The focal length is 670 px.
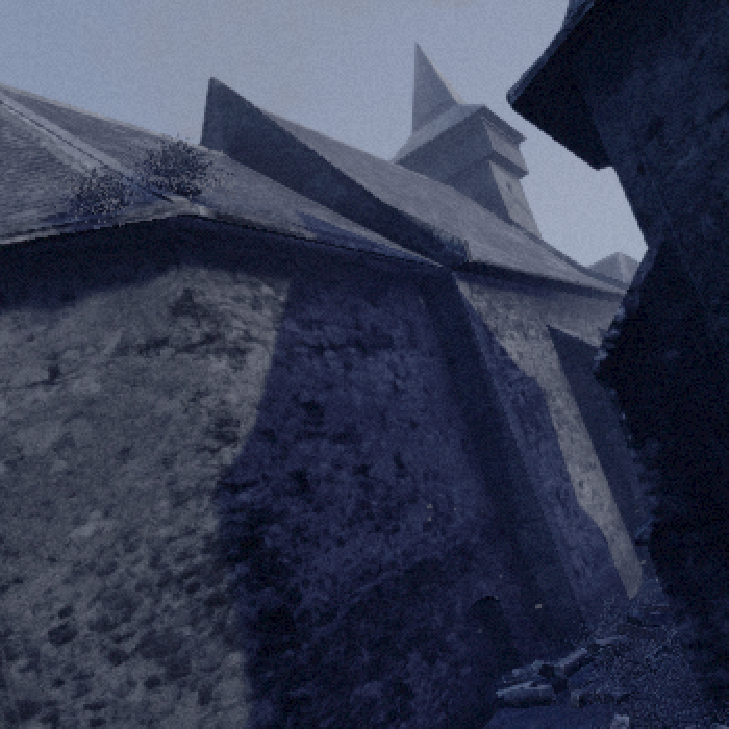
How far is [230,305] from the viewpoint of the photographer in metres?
8.07

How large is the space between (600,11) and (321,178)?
771 cm

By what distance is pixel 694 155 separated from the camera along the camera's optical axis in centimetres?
680

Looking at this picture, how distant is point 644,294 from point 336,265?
184 inches

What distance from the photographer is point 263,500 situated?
722 centimetres

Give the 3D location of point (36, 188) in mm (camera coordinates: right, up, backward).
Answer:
(-3998, 2112, -7867)

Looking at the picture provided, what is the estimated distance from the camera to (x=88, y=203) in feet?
22.9

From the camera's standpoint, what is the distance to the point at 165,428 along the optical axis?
279 inches

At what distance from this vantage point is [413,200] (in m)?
17.1

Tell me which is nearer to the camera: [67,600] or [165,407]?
[67,600]

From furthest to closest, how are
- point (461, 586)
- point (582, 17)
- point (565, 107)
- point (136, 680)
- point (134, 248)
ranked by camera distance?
point (461, 586), point (565, 107), point (134, 248), point (582, 17), point (136, 680)

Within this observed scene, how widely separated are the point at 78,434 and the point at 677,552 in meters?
6.37

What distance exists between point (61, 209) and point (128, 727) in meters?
5.69

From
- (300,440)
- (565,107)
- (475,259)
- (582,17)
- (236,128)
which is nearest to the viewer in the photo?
(582,17)

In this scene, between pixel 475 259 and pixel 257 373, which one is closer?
pixel 257 373

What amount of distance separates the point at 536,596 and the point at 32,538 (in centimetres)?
855

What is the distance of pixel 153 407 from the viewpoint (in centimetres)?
712

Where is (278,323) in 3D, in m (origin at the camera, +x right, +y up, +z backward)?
(-1.18, 0.51, -8.71)

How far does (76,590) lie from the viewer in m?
6.43

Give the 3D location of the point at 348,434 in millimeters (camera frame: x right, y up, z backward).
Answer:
(-259, -971, -9028)

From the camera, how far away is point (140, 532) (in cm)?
674

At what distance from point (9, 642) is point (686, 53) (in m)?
8.53

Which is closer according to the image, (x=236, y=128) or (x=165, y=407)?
(x=165, y=407)
